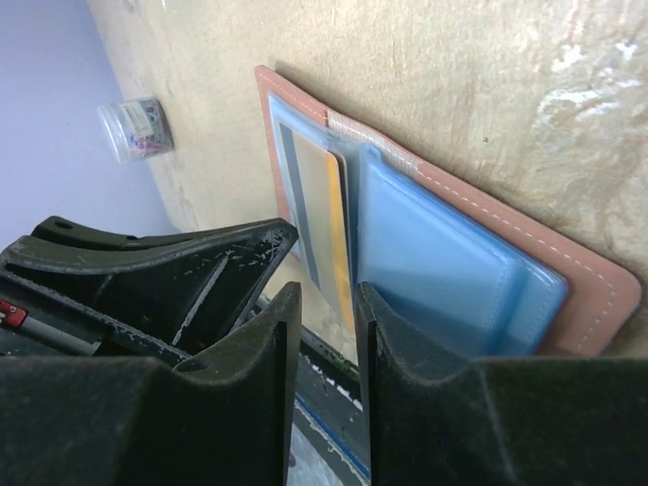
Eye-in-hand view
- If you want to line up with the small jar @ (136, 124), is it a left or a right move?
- left
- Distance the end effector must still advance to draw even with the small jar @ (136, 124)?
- approximately 25.5 cm
